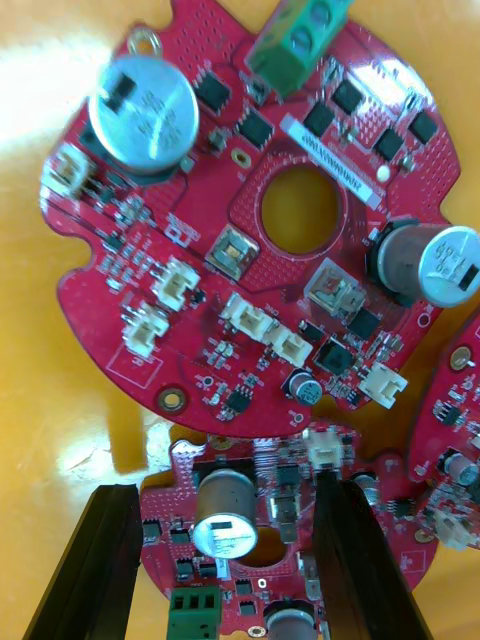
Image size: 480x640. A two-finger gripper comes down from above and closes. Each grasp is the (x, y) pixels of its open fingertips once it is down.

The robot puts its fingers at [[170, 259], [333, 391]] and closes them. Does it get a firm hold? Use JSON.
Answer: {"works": false, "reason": "blocked"}

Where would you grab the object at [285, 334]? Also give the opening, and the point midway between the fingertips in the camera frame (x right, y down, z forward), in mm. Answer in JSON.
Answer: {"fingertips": [[226, 381], [301, 272]], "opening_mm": 29, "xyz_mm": [7, 4, 85]}

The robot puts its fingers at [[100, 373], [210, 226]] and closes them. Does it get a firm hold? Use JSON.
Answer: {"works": true}

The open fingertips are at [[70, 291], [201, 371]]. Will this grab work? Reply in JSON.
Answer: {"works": true}

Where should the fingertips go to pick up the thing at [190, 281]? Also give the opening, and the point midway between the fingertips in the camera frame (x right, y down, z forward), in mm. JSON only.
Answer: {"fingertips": [[93, 400], [235, 209]], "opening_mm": 48, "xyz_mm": [-13, -1, 79]}

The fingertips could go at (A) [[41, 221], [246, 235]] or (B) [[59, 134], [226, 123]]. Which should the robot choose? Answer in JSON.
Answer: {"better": "B", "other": "slips"}

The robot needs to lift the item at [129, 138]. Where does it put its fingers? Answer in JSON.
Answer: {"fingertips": [[32, 124], [248, 135]]}

